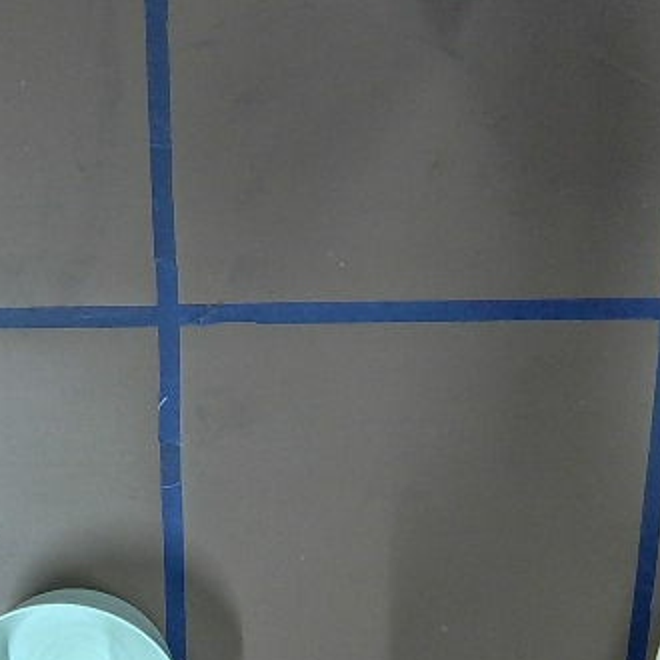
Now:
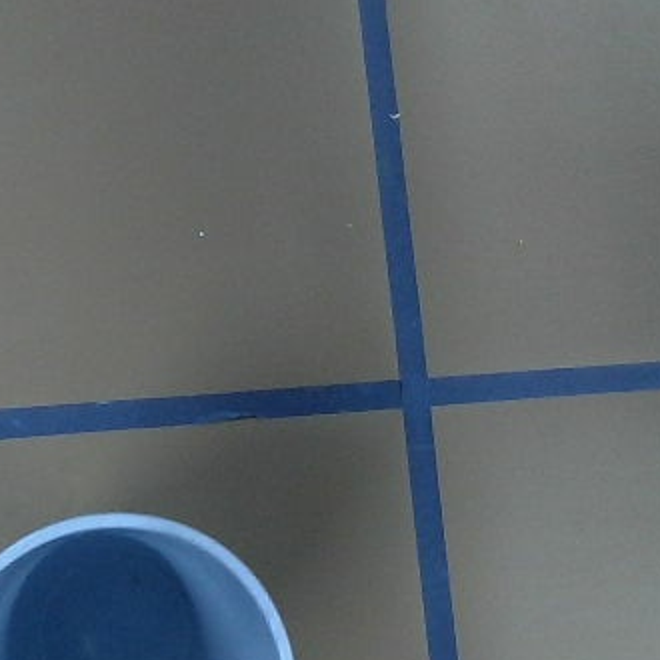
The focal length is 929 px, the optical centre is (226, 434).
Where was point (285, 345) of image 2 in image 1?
out of view
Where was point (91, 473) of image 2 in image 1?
out of view
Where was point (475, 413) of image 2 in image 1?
out of view
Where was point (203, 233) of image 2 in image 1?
out of view
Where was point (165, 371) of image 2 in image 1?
out of view
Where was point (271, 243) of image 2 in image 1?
out of view
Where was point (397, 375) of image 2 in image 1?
out of view
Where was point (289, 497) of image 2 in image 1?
out of view
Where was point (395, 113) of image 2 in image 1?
out of view
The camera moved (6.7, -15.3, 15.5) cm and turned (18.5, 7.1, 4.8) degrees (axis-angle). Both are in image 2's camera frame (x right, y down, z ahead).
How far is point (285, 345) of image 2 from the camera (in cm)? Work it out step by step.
Match in image 1: out of view, so can't triangulate
Depth by eye ~ 31.7 cm
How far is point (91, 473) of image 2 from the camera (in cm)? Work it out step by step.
Match in image 1: out of view, so can't triangulate
Depth by eye ~ 30.7 cm
